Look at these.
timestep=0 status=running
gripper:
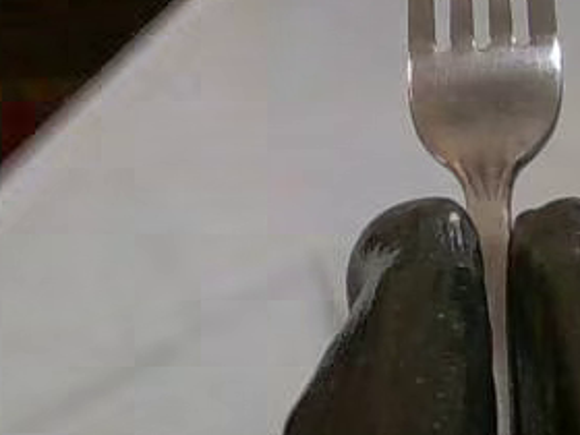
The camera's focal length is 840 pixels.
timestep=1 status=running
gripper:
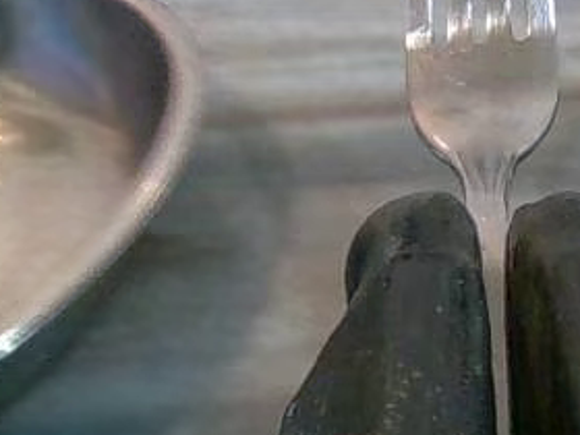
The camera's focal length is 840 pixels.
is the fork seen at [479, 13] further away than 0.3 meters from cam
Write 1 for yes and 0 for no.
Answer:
0
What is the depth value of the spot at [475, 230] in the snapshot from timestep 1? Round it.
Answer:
Estimated at 0.09 meters.
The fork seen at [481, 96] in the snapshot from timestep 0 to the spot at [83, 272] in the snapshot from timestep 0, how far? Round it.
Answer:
My estimate is 0.14 meters.
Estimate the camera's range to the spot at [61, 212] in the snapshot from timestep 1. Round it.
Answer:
About 0.17 meters from the camera.
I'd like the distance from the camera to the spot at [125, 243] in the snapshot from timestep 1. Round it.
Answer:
Roughly 0.13 meters from the viewpoint.
